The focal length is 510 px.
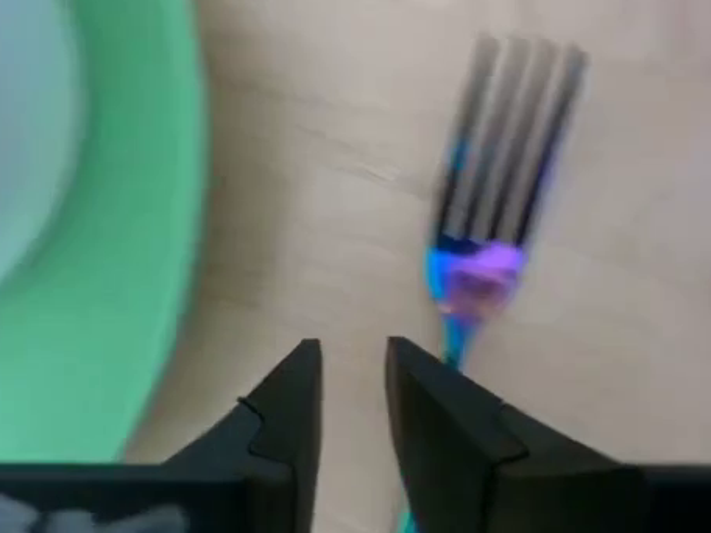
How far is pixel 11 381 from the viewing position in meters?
0.15

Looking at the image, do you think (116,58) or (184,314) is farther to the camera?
(184,314)

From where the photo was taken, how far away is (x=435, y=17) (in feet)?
0.47

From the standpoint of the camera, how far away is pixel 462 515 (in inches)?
2.66

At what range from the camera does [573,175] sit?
0.14 meters

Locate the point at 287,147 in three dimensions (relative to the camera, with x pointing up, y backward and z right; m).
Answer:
(0.036, -0.149, -0.021)

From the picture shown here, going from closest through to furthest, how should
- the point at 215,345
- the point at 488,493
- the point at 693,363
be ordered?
the point at 488,493, the point at 693,363, the point at 215,345

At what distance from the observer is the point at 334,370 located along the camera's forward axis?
0.15 m

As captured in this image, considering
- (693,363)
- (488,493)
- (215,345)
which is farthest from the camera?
(215,345)

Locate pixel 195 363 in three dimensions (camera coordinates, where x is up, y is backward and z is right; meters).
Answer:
(-0.031, -0.154, -0.051)

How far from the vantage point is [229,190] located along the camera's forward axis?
15.2 cm

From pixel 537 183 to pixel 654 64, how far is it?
40 mm

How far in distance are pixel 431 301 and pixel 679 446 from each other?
0.07 meters

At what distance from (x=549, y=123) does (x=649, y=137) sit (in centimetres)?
2.4

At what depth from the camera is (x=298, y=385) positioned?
3.11 inches

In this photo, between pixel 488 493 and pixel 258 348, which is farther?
pixel 258 348

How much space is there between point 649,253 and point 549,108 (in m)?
0.04

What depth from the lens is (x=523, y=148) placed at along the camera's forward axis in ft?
0.46

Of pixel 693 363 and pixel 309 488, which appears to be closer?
pixel 309 488

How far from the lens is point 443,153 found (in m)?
0.14

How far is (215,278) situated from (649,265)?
0.12 meters

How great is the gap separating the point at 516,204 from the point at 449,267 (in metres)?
0.02

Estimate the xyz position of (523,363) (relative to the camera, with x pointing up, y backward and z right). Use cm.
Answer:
(-2.6, -13.8, 4.4)
